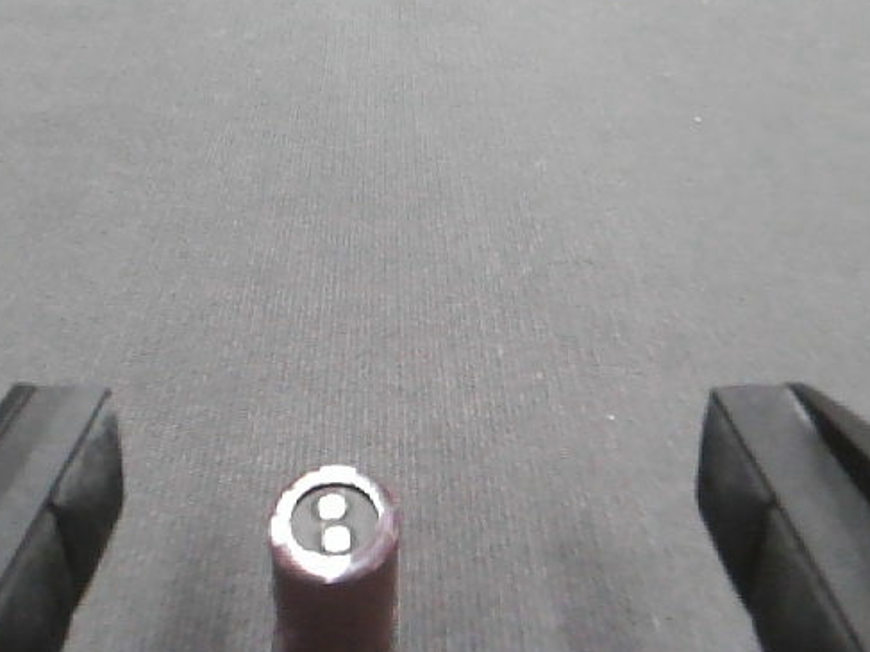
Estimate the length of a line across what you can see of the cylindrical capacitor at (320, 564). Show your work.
True span ≈ 2.0 cm
Endpoints: (274, 564), (395, 564)
Span in pixels = 395 − 274 = 121 px
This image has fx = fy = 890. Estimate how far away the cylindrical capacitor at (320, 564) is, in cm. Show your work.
Depth = focal length × true span / span in pixels = 890 × 2.0 / 121 = 14.7 cm
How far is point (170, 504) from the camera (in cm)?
25.1
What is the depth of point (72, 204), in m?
0.365
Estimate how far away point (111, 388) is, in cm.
28.5
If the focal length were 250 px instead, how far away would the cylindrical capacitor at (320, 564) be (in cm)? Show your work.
Depth = focal length × true span / span in pixels = 250 × 2.0 / 121 = 4.1 cm
